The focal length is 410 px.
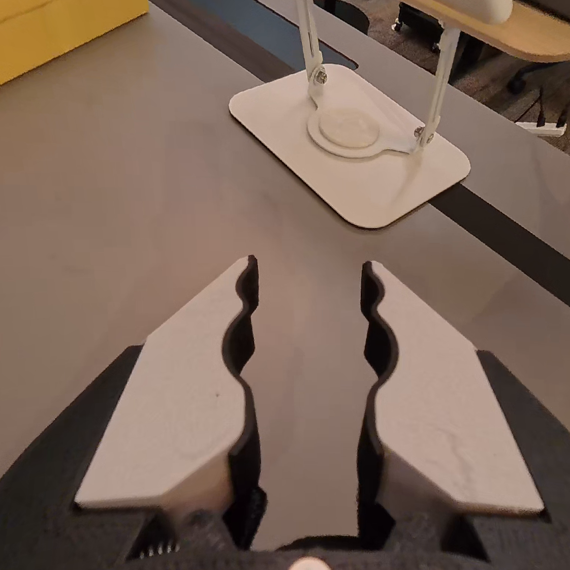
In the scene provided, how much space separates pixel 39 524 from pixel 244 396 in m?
0.037

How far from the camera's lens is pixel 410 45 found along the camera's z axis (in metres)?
1.943

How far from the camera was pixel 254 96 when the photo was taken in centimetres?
45.4

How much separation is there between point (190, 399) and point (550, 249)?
387 mm

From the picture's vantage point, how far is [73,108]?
0.430 metres

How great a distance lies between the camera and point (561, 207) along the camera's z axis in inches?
15.43

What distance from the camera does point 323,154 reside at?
408 millimetres

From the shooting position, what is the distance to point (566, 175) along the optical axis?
419mm

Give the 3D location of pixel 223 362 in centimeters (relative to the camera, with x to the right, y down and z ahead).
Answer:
(-1.3, 1.7, 8.8)

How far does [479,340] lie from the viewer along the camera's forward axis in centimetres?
30.4

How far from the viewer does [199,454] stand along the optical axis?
6.9cm

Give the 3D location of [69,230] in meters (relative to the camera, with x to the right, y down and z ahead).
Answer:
(-0.172, -0.042, 0.344)

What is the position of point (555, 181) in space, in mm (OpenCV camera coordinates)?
(282, -106, 413)

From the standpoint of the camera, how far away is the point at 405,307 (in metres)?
0.105
